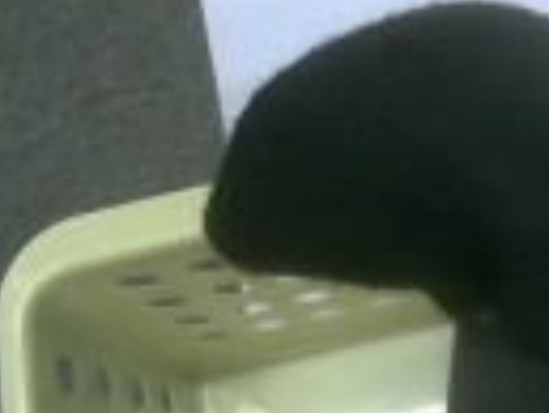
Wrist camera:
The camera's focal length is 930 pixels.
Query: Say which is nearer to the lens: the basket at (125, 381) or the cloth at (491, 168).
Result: Closer: the cloth
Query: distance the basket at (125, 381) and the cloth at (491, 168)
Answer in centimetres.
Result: The distance is about 13.4 cm.
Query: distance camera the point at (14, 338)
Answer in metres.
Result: It's about 0.191 m away.
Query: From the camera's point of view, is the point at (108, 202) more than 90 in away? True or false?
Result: False
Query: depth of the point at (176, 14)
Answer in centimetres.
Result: I'd estimate 110.1 cm.
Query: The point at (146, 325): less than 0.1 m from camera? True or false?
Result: False
